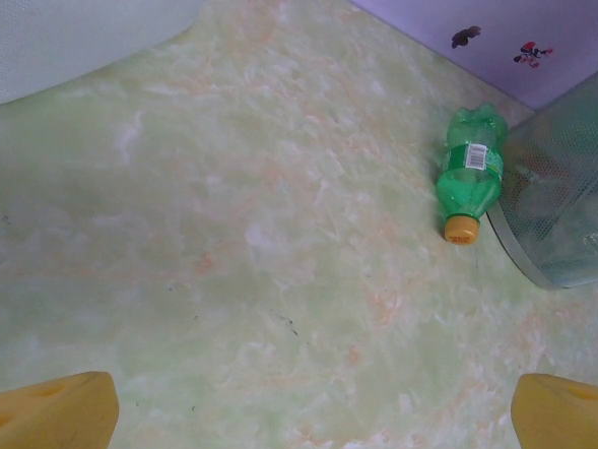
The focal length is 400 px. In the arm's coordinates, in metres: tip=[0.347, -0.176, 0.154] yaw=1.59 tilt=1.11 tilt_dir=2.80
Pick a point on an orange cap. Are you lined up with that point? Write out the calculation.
Orange cap: pixel (461, 229)
Spot straight below the gripper: (151, 408)
Gap right in the image ≈ 0.238 m
Gap up in the image ≈ 0.165 m
Image right, in the arm's axes = (cos(yaw), sin(yaw)) = (cos(1.59), sin(1.59)) = (-0.019, 1.000)
Image up, in the arm's axes = (-sin(yaw), cos(yaw)) = (-1.000, -0.019)
Move = gap right × image right + gap up × image up = 0.238 × (-0.019, 1.000) + 0.165 × (-1.000, -0.019) = (-0.170, 0.235) m
Target = tip + move = (0.347, -0.176) + (-0.170, 0.235) = (0.177, 0.059) m
Length of the move = √((-0.170)² + 0.235²) = 0.290 m
Lined up (within 0.02 m)? 0.290 ≥ 0.02, so no
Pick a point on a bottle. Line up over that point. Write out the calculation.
Bottle: pixel (467, 188)
Spot straight below the gripper: (151, 408)
Gap right in the image ≈ 0.242 m
Gap up in the image ≈ 0.206 m
Image right, in the arm's axes = (cos(yaw), sin(yaw)) = (cos(1.59), sin(1.59)) = (-0.019, 1.000)
Image up, in the arm's axes = (-sin(yaw), cos(yaw)) = (-1.000, -0.019)
Move = gap right × image right + gap up × image up = 0.242 × (-0.019, 1.000) + 0.206 × (-1.000, -0.019) = (-0.211, 0.238) m
Target = tip + move = (0.347, -0.176) + (-0.211, 0.238) = (0.136, 0.062) m
Length of the move = √((-0.211)² + 0.238²) = 0.318 m
Lined up already (within 0.02 m)? 0.318 ≥ 0.02, so no
